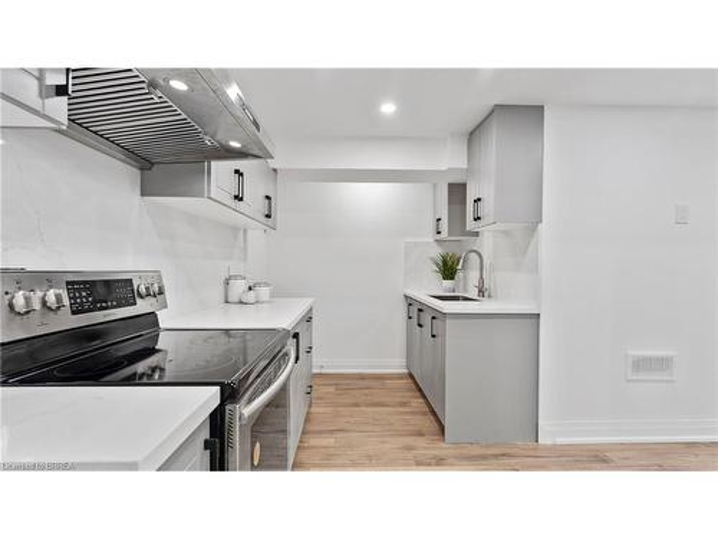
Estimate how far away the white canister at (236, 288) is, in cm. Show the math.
Endpoints: (236, 274), (236, 303)
Real size ≈ 20.7 cm
Size in the image = 303 - 274 = 29 px
Focal length ≈ 430 px
Depth = focal length · real size / size in the image = 430 · 20.7 / 29 = 306.9 cm
